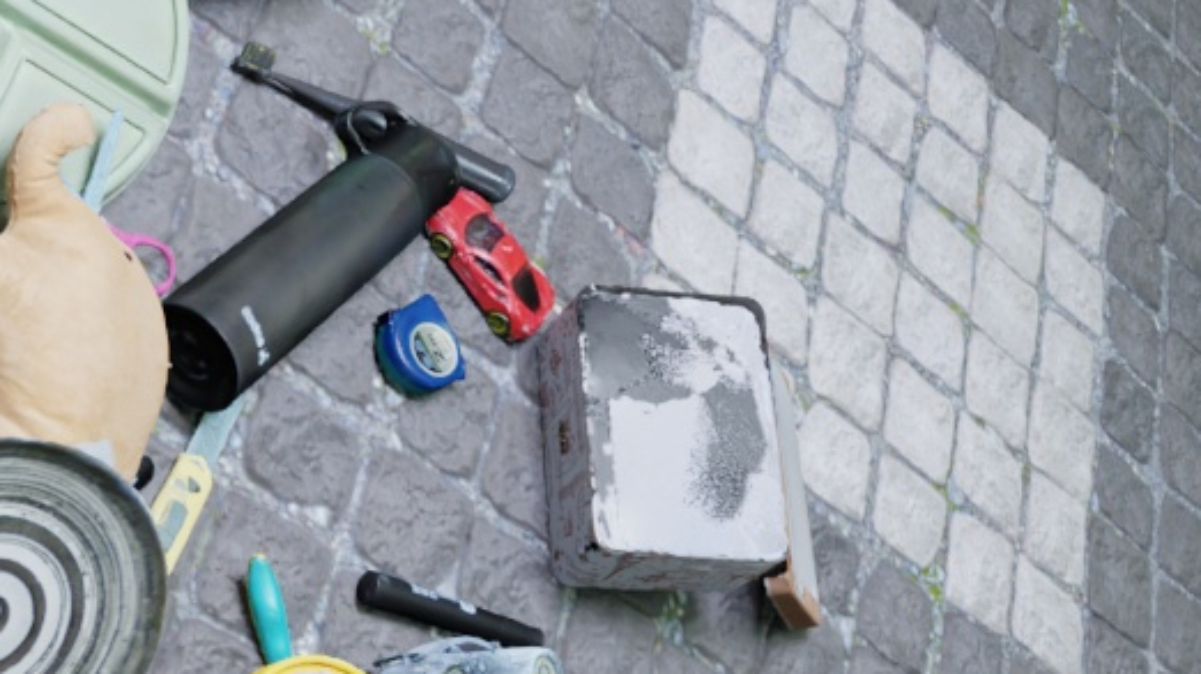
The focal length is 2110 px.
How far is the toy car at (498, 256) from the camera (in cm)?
133.2
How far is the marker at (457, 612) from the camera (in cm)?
121.8
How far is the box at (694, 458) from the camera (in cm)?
134.0
